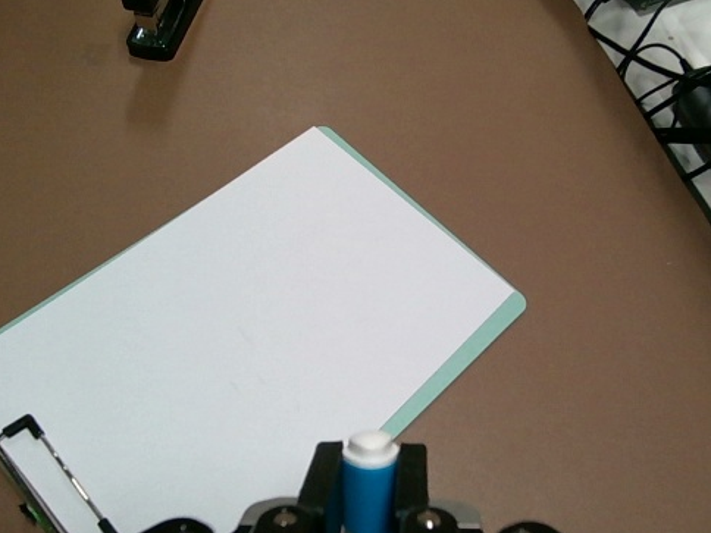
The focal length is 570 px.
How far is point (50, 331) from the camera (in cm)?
36.0
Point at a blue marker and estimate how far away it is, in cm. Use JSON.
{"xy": [370, 454], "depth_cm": 14.7}
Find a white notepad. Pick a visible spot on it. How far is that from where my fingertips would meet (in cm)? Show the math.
Where the fingertips would meet: at (374, 481), depth ≈ 16.4 cm
White notepad: at (301, 312), depth ≈ 38.3 cm
Forward = object depth − fingertip depth = 38.3 − 16.4 = 21.9 cm
Right of the fingertips ≈ -6.3 cm
Down from the fingertips ≈ -3.4 cm
Straight-line distance = √(forward² + right² + down²) = √(21.9² + (-6.3)² + (-3.4)²) = 23.0 cm
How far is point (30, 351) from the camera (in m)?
0.352
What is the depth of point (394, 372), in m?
0.369
